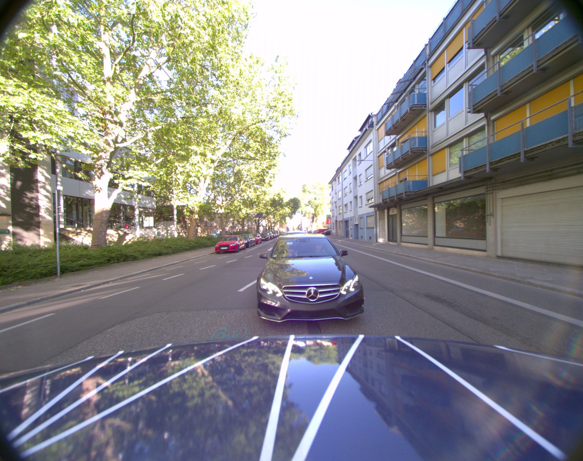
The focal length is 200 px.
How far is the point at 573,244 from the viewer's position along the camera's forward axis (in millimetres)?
6442

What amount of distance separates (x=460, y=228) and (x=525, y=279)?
12.8 m

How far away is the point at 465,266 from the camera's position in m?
8.43

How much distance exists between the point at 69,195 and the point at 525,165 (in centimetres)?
3167

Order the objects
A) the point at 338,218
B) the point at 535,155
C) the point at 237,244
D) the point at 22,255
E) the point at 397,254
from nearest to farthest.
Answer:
the point at 535,155
the point at 22,255
the point at 397,254
the point at 237,244
the point at 338,218

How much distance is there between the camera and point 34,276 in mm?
6919

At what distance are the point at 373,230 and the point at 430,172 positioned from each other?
10308 mm

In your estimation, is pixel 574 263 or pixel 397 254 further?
pixel 397 254

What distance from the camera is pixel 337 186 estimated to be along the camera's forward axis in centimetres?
4132

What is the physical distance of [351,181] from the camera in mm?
30707

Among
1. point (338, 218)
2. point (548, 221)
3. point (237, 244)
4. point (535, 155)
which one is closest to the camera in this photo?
point (535, 155)

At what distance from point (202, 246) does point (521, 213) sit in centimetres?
2070

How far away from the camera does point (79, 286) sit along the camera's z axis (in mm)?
7035

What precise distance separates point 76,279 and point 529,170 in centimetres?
1743

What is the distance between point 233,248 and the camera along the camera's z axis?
15.9m

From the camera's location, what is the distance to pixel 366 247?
732 inches

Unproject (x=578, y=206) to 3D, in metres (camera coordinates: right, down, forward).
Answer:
(8.79, -0.81, 6.29)

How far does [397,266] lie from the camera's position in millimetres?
9266

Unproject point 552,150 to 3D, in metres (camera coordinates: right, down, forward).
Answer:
(7.33, -2.31, 5.77)

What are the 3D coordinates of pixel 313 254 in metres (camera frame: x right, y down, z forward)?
(0.56, 0.57, 5.47)

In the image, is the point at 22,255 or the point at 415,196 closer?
the point at 22,255

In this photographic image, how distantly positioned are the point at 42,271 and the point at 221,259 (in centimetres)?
741

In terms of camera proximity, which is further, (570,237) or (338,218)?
(338,218)
